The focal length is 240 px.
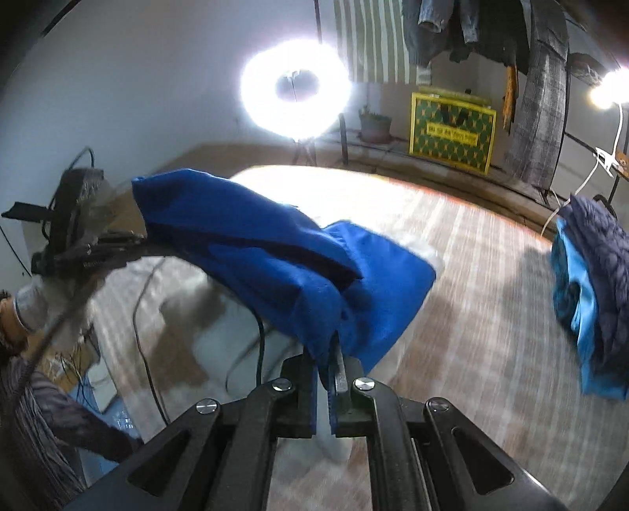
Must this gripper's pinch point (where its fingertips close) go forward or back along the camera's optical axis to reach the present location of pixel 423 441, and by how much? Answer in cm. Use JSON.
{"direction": "back", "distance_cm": 7.3}

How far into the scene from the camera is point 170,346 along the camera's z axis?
0.884 ft

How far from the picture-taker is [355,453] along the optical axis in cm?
17.4

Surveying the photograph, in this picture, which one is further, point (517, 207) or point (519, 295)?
point (517, 207)

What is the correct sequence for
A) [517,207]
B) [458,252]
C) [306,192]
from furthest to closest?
1. [517,207]
2. [306,192]
3. [458,252]

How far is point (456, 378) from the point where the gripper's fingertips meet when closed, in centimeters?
17.5

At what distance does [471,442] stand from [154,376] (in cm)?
33.4

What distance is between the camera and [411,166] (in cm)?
113.2

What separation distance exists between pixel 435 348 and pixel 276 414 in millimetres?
220

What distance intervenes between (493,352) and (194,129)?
279.2cm

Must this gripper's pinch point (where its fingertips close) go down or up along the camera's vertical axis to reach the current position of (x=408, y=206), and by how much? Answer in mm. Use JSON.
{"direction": "up", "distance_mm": 153}

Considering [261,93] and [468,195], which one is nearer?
[261,93]

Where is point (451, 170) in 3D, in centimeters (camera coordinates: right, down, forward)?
(67.6, -50.6, 101.2)

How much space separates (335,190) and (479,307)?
0.35m

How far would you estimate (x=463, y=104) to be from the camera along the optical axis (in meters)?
0.60

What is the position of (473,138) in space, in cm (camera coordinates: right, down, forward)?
(57.9, -48.9, 65.8)

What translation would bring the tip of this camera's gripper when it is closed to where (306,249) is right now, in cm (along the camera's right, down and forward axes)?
(-0.8, -4.9, 1.4)

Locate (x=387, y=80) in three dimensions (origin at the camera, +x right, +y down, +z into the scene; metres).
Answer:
(0.290, -0.787, 0.746)

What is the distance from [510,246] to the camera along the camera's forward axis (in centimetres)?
33.0

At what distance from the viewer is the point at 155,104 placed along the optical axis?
1514mm

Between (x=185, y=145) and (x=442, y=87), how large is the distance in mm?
2388

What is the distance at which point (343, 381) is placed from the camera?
0.08 m

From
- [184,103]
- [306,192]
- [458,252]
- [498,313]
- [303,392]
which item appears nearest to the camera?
[303,392]

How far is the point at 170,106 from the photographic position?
1.64 metres

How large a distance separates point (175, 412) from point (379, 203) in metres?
0.46

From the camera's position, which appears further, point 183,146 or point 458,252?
point 183,146

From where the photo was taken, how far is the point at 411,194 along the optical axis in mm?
444
